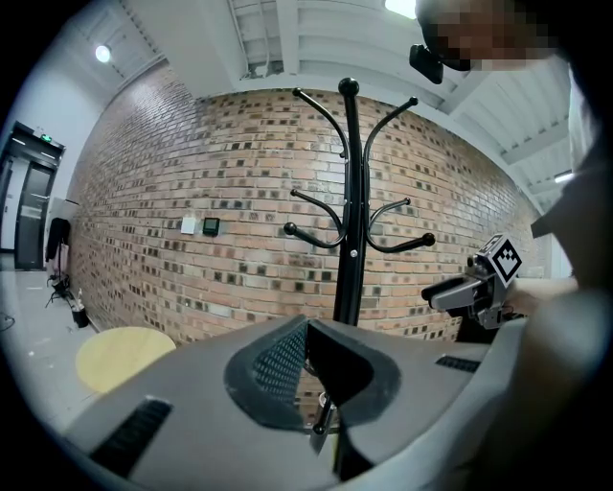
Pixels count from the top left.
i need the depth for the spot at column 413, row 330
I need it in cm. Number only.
67.0
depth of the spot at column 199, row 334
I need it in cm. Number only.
64.4
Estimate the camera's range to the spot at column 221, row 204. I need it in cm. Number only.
68.5
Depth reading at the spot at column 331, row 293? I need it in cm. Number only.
67.3
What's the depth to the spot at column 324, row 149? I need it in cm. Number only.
71.0
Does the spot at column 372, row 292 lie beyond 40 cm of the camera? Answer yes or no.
yes
